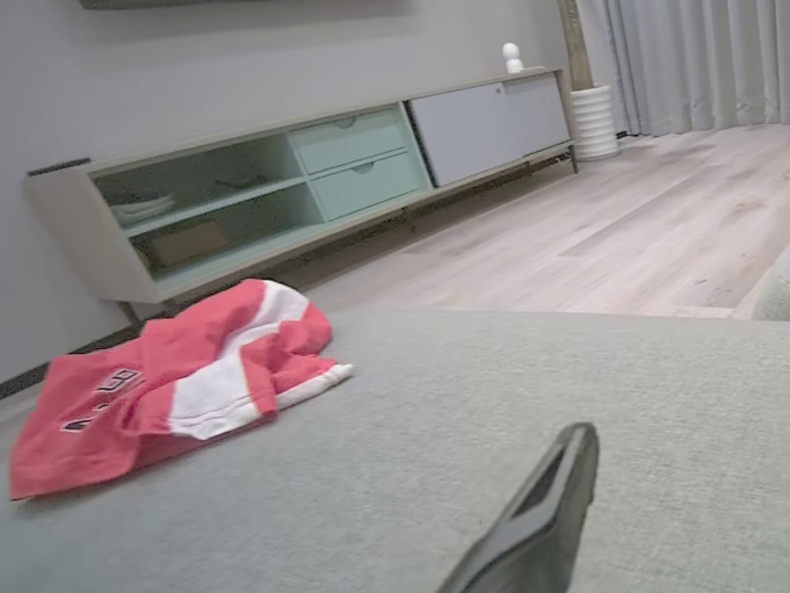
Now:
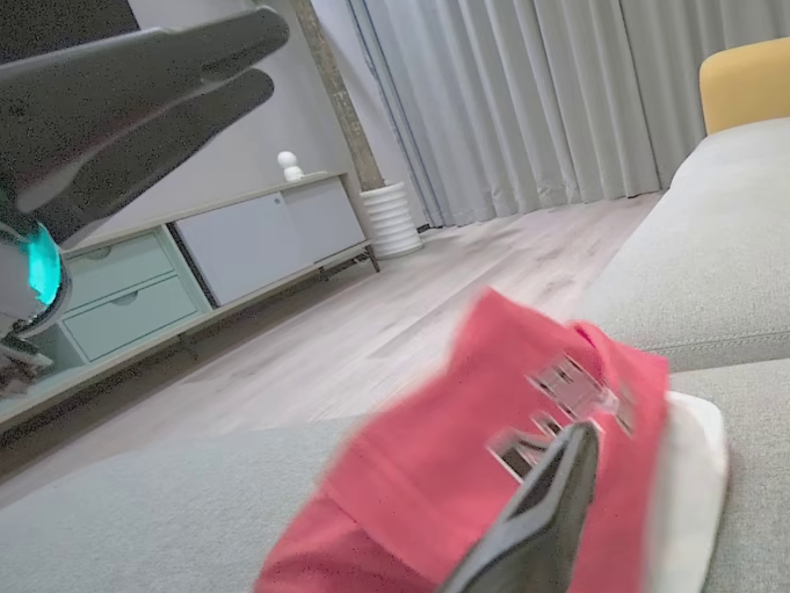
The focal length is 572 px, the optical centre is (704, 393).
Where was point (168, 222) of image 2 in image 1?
[405, 100]
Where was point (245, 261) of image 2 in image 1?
[464, 146]
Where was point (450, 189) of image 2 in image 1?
[652, 97]
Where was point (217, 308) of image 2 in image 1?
[436, 187]
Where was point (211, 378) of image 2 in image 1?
[425, 252]
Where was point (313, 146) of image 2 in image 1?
[535, 40]
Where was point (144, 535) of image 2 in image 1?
[359, 406]
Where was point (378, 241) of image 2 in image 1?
[580, 143]
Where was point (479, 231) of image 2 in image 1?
[674, 143]
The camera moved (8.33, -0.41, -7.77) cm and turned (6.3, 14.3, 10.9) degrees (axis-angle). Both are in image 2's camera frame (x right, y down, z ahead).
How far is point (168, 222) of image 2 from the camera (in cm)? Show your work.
Same point in image 1: (405, 100)
Lens distortion: too large to triangulate
Depth ≈ 187.8 cm
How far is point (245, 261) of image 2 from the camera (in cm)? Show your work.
Same point in image 1: (464, 146)
Lens distortion: too large to triangulate
Depth ≈ 214.6 cm
